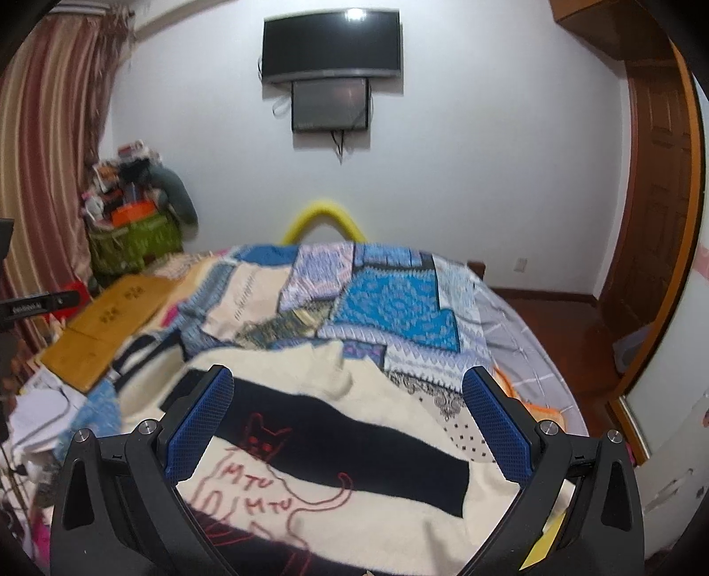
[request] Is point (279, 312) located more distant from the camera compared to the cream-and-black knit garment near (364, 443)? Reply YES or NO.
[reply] YES
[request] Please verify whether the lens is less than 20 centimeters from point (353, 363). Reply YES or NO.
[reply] NO
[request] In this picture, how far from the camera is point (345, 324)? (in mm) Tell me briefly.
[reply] From where the picture was taken, point (345, 324) is about 497 millimeters away.
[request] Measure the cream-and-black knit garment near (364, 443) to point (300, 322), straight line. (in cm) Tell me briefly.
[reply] The Euclidean distance from the cream-and-black knit garment near (364, 443) to point (300, 322) measures 32.5 centimeters.
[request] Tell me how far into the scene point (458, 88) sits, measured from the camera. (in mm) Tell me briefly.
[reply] Measured from the camera, point (458, 88) is 1078 millimeters away.
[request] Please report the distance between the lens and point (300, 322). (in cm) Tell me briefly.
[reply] The camera is separated from point (300, 322) by 56.1 centimeters.
